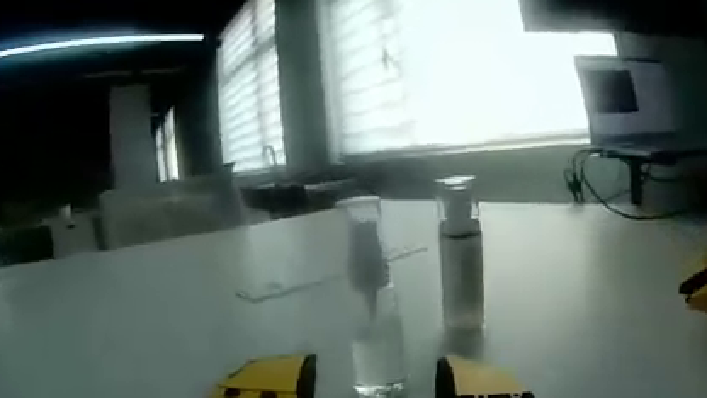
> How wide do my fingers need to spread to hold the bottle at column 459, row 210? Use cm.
3.0 cm
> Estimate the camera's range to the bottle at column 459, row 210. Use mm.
257 mm
